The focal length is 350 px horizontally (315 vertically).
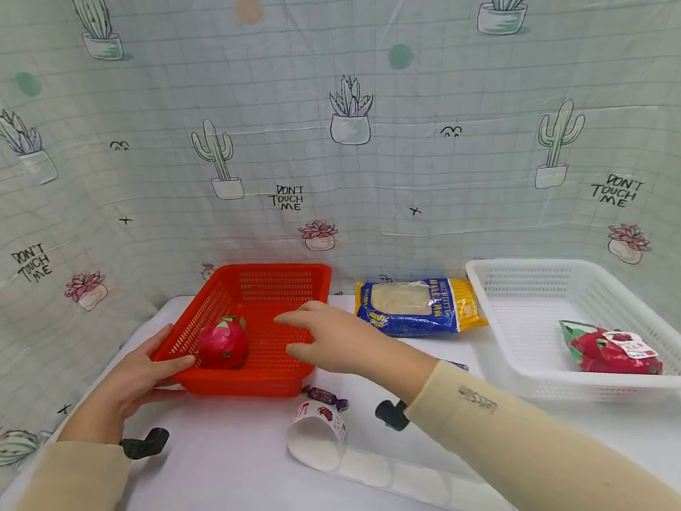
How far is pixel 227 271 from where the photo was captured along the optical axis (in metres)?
0.795

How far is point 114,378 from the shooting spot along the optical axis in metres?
0.447

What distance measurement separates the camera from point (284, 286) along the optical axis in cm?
79.6

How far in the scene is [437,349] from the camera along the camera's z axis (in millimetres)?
677

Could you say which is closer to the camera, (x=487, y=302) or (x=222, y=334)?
(x=222, y=334)

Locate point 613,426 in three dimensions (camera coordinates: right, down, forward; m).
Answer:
(0.389, 0.272, 0.510)

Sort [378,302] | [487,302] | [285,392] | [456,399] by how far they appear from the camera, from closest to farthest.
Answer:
[456,399]
[285,392]
[487,302]
[378,302]

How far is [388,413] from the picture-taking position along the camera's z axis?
0.415m

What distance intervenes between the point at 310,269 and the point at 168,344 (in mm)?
328

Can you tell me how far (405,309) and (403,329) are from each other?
0.053 meters

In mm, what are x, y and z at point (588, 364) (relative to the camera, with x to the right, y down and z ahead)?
(383, 187, 552)

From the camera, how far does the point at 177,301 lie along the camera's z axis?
0.841 m

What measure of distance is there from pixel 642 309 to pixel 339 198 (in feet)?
1.914

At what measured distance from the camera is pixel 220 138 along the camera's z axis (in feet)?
2.011

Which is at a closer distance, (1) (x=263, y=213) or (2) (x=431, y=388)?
(2) (x=431, y=388)

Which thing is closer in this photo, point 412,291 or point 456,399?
point 456,399

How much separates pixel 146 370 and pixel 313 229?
41.7cm

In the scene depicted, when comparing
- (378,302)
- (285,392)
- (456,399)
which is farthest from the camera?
(378,302)

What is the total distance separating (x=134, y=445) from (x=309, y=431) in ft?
0.761

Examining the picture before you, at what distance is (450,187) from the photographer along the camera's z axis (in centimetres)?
66.8

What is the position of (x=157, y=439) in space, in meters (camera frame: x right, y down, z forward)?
(-0.246, 0.275, 0.457)

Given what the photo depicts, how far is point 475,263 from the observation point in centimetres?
76.6

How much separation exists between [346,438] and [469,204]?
50.6 cm
